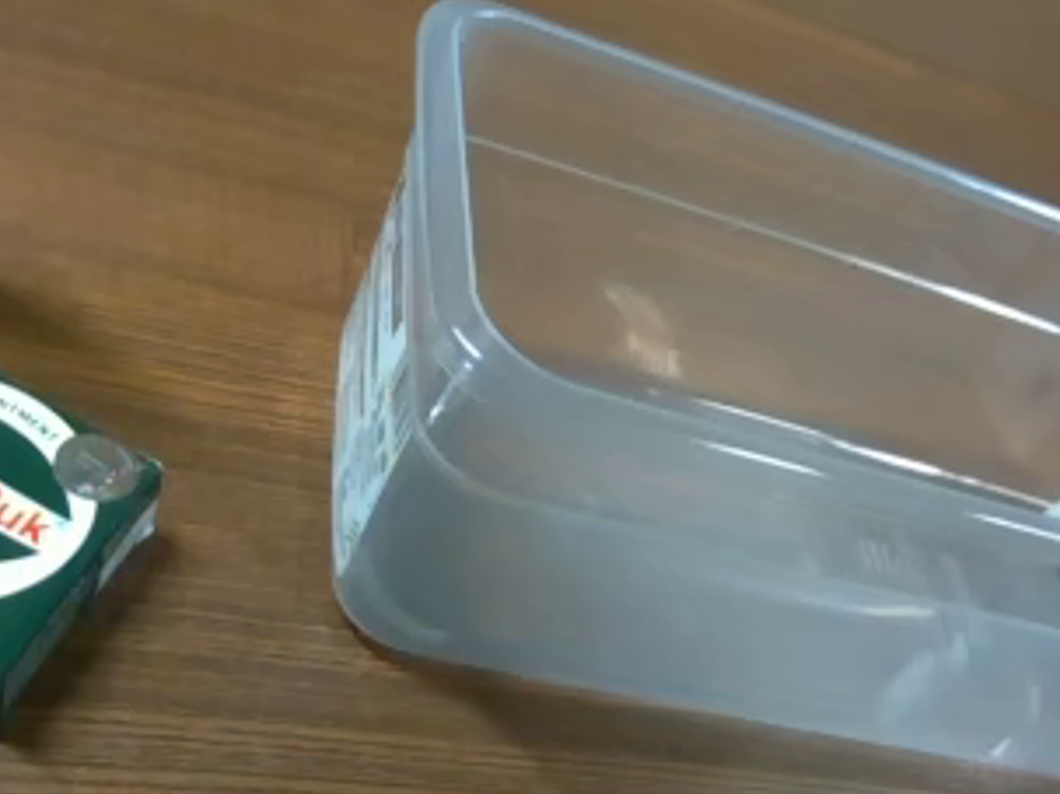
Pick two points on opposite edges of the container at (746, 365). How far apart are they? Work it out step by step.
Actual span ≈ 15.3 cm
Opposite edges: (878, 741), (1016, 199)
Span in pixels = √((1016 - 878)² + (741 - 199)²) = 559 px
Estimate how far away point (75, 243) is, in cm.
31.4
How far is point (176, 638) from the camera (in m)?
0.25
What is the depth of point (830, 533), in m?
0.22
